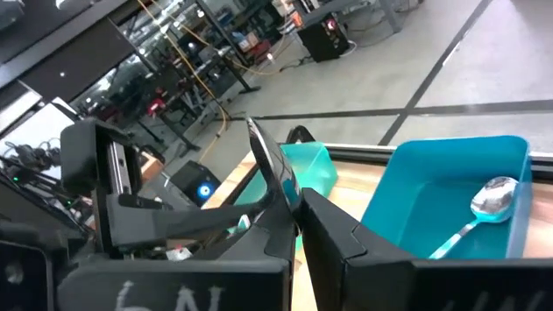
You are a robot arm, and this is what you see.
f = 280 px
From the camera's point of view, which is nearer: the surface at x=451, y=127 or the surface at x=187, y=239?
The surface at x=187, y=239

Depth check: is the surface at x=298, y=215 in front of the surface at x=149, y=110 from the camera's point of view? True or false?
True

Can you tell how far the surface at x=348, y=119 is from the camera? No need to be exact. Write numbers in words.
Seven feet

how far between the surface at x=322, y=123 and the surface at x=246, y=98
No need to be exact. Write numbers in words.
Eight feet

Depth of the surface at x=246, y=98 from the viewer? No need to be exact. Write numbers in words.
Fifteen feet

